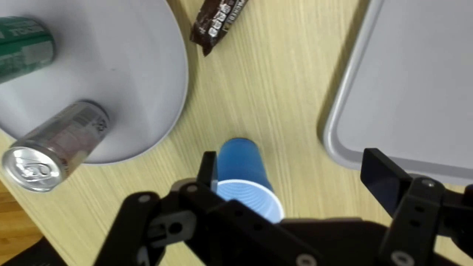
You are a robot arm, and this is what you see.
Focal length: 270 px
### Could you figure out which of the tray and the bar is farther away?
the tray

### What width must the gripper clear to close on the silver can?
roughly 5.6 cm

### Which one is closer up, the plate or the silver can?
the silver can

